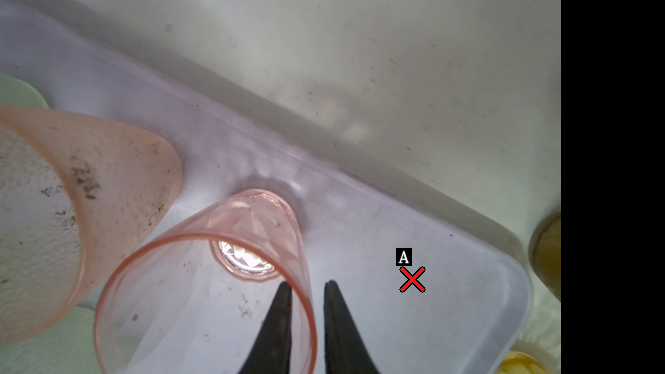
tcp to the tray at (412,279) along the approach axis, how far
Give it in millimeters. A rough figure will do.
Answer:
45 millimetres
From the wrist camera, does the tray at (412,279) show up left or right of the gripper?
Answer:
right
